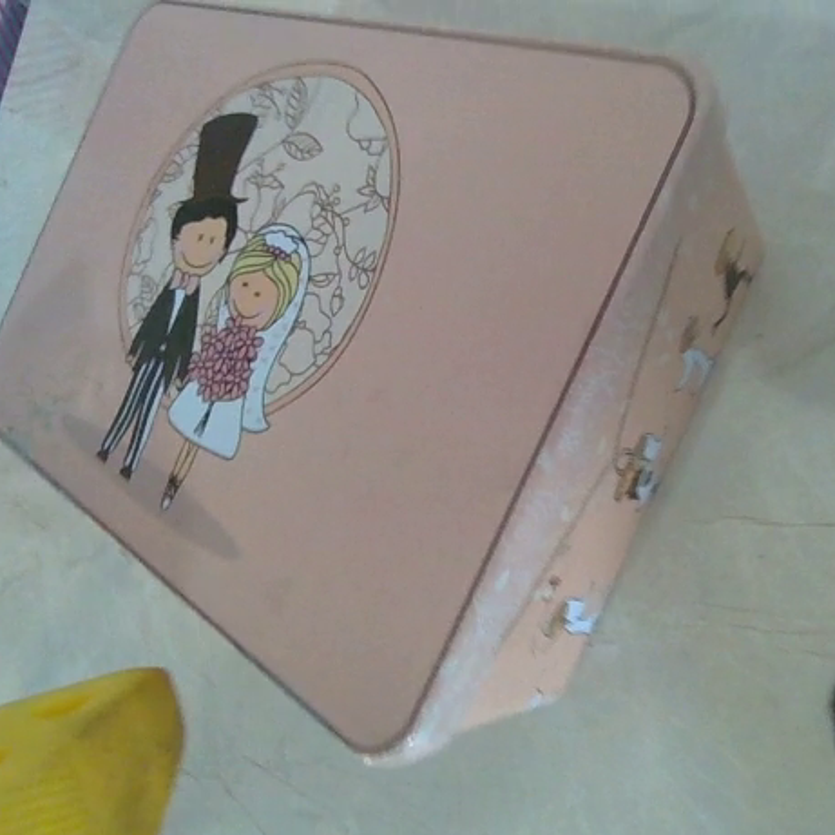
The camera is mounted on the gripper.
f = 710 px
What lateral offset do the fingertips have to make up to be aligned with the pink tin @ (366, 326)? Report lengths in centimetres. left by 3.7 cm
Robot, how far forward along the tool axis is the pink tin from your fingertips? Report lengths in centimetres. 11.3 cm
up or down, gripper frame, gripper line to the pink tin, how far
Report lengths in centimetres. up by 1.6 cm
